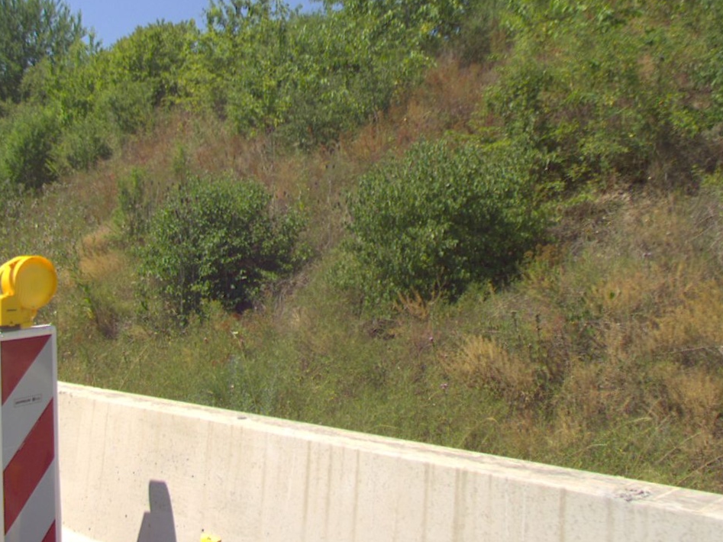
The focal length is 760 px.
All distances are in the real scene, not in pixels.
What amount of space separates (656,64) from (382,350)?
15.6 feet

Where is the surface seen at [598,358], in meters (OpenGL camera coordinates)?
(2.00, -0.73, -7.14)

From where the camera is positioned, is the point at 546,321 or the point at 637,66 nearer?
the point at 546,321

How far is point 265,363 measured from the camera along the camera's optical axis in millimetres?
7629

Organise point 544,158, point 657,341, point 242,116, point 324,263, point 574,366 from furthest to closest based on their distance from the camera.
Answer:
point 242,116 > point 324,263 > point 544,158 > point 574,366 > point 657,341

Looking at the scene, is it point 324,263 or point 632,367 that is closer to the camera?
point 632,367

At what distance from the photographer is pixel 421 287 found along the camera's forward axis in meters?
8.63

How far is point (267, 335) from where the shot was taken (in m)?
7.77

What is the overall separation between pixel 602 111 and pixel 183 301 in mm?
5701

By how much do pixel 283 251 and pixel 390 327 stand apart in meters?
2.27

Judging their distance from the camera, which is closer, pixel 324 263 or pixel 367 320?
pixel 367 320

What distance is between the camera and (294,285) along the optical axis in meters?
9.97

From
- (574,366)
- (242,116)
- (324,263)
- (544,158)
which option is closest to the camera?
(574,366)

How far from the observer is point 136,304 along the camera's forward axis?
10848mm

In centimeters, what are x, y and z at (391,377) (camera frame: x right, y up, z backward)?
(27, -102, -774)

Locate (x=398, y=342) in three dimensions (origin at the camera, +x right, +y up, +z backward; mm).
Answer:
(333, -667, -7597)

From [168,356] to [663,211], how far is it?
18.9 feet

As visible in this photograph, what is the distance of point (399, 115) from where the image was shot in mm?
13191

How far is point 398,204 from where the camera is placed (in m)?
8.83

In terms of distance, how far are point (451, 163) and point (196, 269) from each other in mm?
3613

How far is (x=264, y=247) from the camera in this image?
1048 centimetres

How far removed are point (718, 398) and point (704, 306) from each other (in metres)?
1.16

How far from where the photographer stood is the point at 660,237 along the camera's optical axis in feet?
27.5
